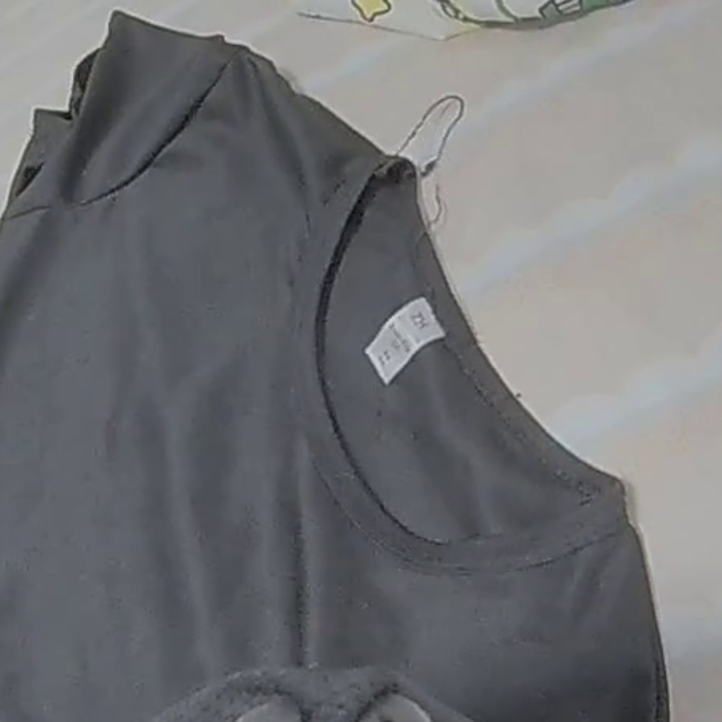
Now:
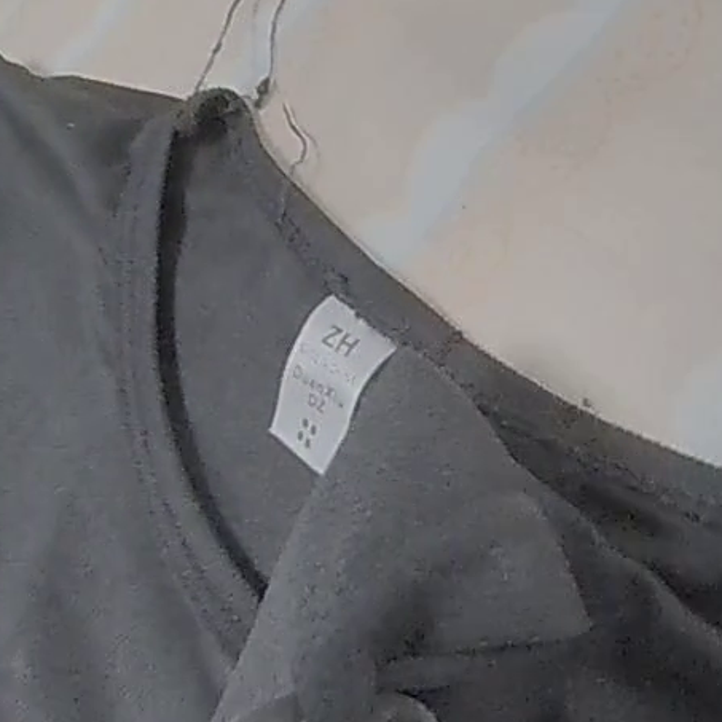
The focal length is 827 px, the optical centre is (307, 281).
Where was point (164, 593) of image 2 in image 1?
[284, 412]
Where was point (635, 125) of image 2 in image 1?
[601, 276]
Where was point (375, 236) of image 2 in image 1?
[456, 277]
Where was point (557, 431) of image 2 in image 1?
[500, 401]
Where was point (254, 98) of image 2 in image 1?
[422, 170]
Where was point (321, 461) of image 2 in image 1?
[385, 376]
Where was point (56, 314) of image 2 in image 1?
[265, 245]
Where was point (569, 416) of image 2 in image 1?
[509, 397]
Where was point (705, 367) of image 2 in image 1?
[576, 399]
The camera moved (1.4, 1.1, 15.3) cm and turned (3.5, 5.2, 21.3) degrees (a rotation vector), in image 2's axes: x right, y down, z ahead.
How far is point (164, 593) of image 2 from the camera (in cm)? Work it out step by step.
Same point in image 1: (284, 412)
Lens distortion: too large to triangulate
Depth ≈ 16.2 cm
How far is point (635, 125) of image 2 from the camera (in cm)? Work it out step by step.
Same point in image 1: (601, 276)
Lens distortion: too large to triangulate
Depth ≈ 14.9 cm
